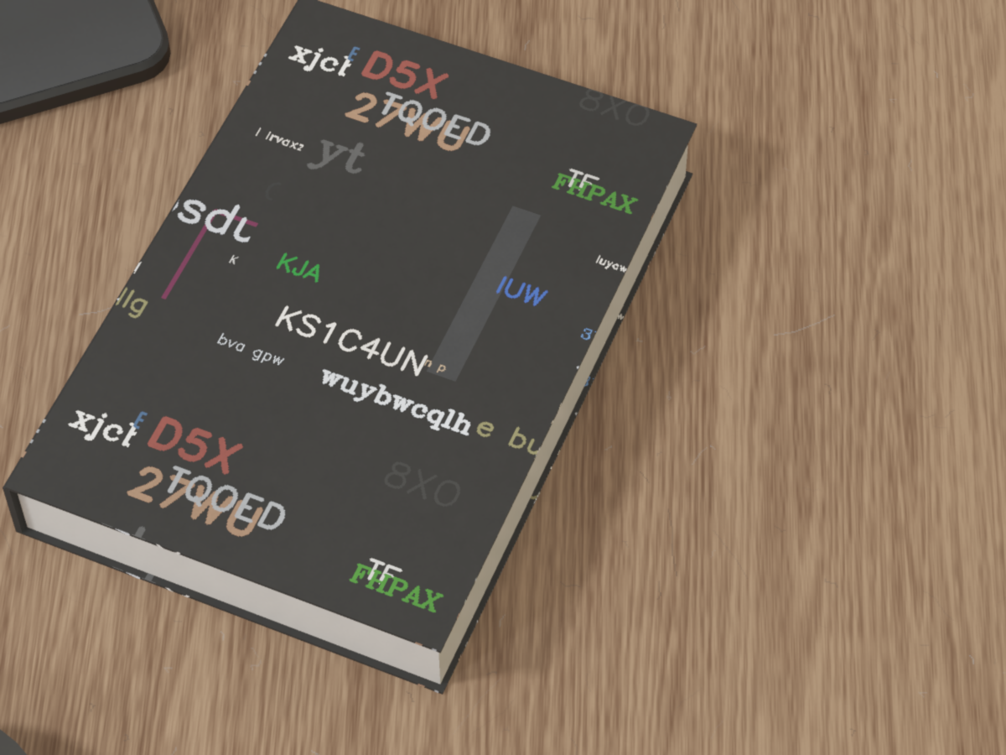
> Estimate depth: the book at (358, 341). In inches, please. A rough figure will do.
28
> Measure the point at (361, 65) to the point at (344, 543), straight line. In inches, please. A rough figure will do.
6
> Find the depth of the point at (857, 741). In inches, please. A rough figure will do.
27
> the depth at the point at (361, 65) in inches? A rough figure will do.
30
